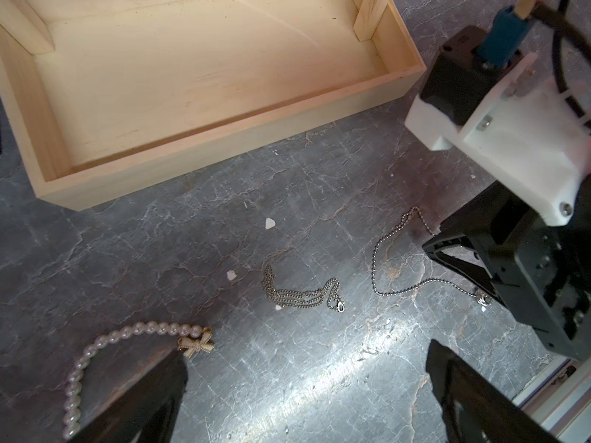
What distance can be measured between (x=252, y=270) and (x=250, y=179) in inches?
2.77

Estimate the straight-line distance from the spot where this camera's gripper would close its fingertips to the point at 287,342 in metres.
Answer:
0.108

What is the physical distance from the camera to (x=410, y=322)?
214 millimetres

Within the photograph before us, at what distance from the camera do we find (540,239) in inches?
4.24

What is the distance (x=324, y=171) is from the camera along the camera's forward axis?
0.226 m

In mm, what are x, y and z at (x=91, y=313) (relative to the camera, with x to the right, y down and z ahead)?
(-138, 59, 178)

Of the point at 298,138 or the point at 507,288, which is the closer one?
the point at 507,288

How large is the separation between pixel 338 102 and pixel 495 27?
0.377ft

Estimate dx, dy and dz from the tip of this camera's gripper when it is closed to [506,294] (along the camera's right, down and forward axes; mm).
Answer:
(101, -15, 24)

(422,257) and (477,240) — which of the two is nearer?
(477,240)

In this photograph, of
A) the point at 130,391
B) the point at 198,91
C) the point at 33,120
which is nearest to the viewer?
the point at 130,391

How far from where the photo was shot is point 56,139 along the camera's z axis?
7.19 inches

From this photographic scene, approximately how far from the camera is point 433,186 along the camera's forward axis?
0.796 ft

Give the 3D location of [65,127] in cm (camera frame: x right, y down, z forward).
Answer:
(-16.8, -6.5, 19.3)

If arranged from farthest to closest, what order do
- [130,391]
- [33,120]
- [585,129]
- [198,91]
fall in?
[198,91] → [33,120] → [585,129] → [130,391]

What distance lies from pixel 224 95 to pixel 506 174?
210 millimetres

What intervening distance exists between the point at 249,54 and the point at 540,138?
0.735 feet

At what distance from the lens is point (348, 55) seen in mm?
249

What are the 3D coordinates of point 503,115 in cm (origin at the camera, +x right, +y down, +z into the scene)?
(10.1, -4.8, 11.4)

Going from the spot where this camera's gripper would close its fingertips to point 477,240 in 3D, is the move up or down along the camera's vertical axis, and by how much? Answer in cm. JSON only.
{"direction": "up", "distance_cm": 4.0}

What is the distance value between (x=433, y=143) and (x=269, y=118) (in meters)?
0.112

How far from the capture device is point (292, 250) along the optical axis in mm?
208

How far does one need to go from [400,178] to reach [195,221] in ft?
0.619

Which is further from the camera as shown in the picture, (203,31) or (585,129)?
(203,31)

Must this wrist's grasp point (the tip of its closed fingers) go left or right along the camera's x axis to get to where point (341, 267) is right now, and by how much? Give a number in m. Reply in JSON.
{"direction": "right", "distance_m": 0.034}

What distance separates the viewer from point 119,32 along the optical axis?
0.697ft

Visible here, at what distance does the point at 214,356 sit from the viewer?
18.6cm
